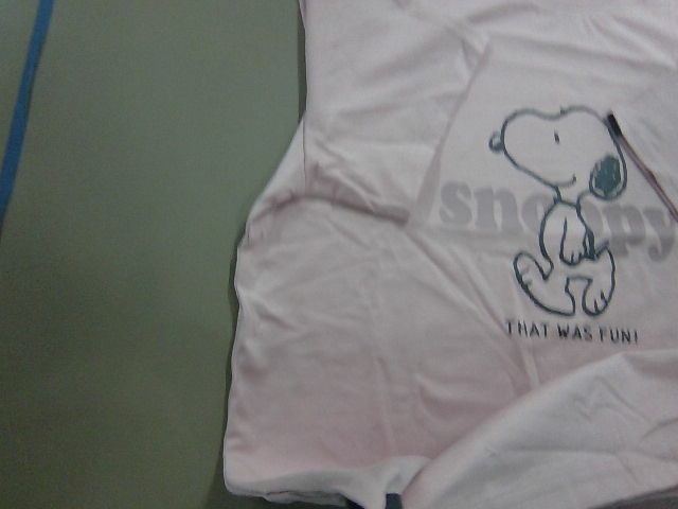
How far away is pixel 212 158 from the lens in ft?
1.170

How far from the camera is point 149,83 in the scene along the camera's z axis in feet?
1.177

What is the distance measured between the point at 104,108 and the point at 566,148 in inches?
13.97

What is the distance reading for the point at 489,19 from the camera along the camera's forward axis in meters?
0.415

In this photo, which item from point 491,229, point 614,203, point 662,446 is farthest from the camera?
point 614,203

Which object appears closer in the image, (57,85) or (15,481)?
(15,481)

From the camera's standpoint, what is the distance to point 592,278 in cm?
37.7

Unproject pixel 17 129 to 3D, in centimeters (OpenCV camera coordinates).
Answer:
(-22.1, -8.8, 33.7)

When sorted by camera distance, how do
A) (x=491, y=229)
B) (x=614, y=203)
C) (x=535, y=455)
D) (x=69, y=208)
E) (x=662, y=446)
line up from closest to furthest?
(x=535, y=455) < (x=662, y=446) < (x=69, y=208) < (x=491, y=229) < (x=614, y=203)

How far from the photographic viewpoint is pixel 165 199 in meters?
0.345

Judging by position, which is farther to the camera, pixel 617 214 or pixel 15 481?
pixel 617 214

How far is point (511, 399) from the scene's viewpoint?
0.345 meters

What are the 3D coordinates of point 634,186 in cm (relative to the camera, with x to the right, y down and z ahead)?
(24.2, -5.9, 40.5)

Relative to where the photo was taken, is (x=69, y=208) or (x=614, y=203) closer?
(x=69, y=208)

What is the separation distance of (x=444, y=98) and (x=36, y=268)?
31.9 cm

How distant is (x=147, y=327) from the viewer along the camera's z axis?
1.073 feet

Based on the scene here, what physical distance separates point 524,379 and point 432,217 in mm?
132

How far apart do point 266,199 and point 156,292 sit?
0.099m

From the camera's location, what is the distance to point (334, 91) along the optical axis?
0.381 m

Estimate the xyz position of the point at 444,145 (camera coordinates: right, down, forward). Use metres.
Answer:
(0.081, -0.087, 0.382)

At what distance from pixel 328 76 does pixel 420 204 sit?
0.404 ft

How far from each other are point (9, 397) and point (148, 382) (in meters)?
0.083

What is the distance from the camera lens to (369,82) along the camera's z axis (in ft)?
1.264
